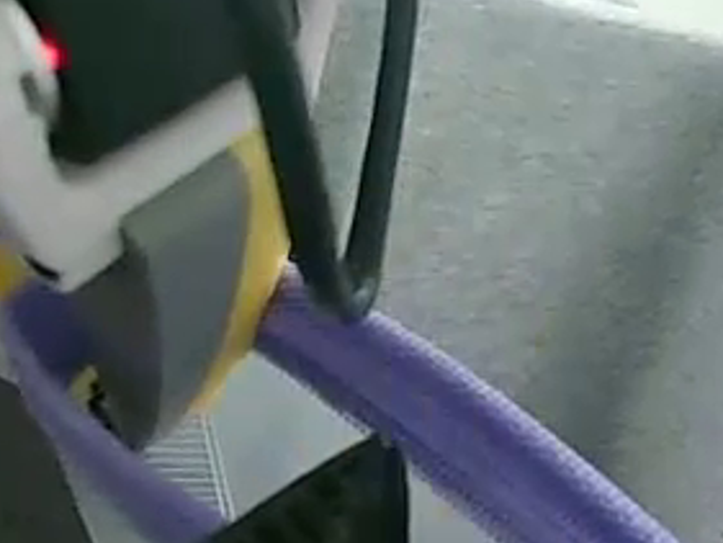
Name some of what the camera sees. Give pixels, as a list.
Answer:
- purple zip (515, 482)

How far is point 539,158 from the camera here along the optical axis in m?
0.602

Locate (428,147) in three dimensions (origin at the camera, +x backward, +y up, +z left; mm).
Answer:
(-619, 66, -35)

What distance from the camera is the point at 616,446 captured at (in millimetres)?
610

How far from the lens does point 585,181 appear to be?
1.956 feet

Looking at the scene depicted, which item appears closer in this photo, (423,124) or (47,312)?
(47,312)

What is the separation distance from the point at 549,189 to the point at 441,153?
6.1 centimetres

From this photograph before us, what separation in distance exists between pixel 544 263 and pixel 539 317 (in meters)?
0.029

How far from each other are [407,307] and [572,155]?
0.119m

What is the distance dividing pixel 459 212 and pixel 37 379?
461 millimetres

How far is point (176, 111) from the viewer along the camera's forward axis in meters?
0.136

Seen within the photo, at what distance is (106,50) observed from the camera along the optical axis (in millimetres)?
128

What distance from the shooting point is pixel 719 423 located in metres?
0.588

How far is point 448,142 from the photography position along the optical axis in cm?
61.6

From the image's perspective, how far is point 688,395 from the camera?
1.954ft

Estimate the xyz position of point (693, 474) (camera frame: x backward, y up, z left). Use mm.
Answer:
(-596, -108, -175)
